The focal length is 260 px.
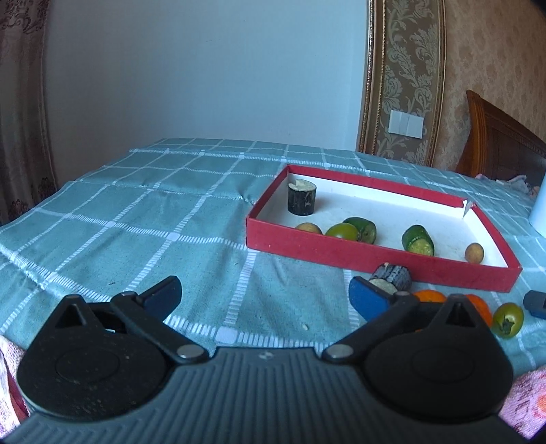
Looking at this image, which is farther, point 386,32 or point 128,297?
point 386,32

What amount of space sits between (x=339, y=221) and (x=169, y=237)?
7.81 inches

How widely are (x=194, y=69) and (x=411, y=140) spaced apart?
0.854 meters

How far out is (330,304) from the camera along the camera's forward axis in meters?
0.187

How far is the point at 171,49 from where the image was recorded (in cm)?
70.0

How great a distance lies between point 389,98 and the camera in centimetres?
77.6

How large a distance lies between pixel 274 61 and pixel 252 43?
0.100 m

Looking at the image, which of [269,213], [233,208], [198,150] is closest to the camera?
[269,213]

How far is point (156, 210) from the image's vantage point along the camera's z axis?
0.305m

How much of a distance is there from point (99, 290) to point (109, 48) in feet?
3.056

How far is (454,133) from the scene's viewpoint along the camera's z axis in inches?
36.38

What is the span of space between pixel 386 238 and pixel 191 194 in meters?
0.267

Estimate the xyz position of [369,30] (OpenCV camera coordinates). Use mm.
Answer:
(358, -637, 647)

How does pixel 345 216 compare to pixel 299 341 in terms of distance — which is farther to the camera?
pixel 345 216

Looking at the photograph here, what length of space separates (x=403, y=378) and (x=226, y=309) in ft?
0.492

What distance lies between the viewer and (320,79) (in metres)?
0.785

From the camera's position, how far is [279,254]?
0.239 m

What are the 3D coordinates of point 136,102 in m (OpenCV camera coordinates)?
(-0.467, -0.412, 0.767)

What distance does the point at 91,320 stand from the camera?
65 millimetres

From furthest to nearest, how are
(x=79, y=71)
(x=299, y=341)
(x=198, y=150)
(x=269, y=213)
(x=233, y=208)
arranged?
1. (x=79, y=71)
2. (x=198, y=150)
3. (x=233, y=208)
4. (x=269, y=213)
5. (x=299, y=341)

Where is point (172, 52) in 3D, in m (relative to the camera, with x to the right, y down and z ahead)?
(-0.322, -0.568, 0.705)

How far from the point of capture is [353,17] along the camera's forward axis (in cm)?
66.0

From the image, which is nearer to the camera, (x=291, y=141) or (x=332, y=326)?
(x=332, y=326)
